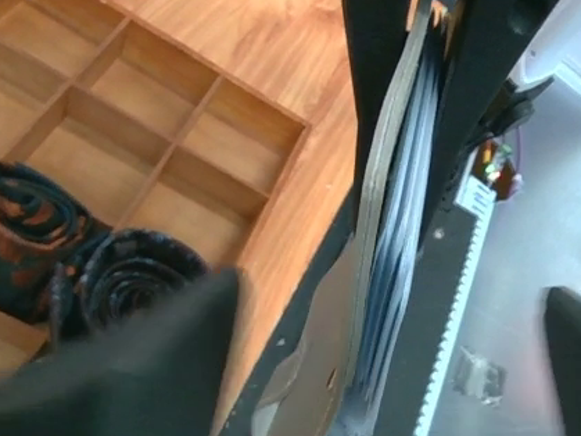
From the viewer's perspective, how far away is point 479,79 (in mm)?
132

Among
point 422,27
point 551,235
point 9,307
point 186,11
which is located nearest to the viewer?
point 422,27

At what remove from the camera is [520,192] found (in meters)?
0.68

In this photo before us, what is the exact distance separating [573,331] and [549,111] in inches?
28.78

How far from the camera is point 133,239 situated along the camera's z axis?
1.352ft

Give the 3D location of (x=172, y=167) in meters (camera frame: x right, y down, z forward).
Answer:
(-0.091, -0.040, 0.498)

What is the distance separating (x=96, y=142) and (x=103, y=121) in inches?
0.72

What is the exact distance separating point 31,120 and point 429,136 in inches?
16.68

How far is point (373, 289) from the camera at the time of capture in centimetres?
10.6

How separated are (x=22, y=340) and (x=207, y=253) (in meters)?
0.14

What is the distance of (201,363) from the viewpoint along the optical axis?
131 millimetres

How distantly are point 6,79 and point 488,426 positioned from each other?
0.49 metres

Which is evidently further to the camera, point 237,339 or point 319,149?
point 319,149

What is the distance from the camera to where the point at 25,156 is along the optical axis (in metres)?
0.46

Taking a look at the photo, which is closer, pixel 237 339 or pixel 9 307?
pixel 9 307

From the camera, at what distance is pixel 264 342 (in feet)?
1.58

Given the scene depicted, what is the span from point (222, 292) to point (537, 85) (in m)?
0.48

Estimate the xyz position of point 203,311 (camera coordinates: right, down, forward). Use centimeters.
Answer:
(-1.8, 1.9, 13.0)

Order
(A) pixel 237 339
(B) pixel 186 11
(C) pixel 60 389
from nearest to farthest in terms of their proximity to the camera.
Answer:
(C) pixel 60 389, (A) pixel 237 339, (B) pixel 186 11

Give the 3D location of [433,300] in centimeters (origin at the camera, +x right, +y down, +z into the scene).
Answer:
(13.6, 7.9, 55.8)

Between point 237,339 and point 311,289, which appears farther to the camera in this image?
point 311,289

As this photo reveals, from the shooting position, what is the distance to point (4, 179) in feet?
1.29

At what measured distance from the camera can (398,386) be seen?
0.51 m
